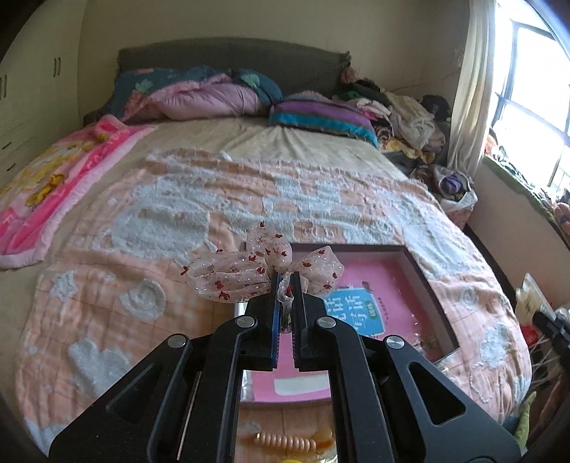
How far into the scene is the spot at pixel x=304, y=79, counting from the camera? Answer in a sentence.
From the viewpoint of this photo, the spot at pixel x=304, y=79 is 1575 millimeters away.
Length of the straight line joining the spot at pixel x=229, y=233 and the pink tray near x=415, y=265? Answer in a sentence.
The spot at pixel x=229, y=233 and the pink tray near x=415, y=265 sit about 340 millimeters from each other.
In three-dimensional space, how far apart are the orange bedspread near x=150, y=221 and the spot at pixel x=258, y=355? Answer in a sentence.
In the real scene, the orange bedspread near x=150, y=221 and the spot at pixel x=258, y=355 are separated by 398 millimeters, point to point.
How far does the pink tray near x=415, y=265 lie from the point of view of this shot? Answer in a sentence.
The image puts the pink tray near x=415, y=265 at a depth of 340 millimeters.
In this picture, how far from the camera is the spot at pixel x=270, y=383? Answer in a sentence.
The camera sees the spot at pixel x=270, y=383 at a depth of 199 millimeters.
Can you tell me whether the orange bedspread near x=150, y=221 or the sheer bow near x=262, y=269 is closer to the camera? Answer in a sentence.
Between the orange bedspread near x=150, y=221 and the sheer bow near x=262, y=269, the one closer to the camera is the sheer bow.
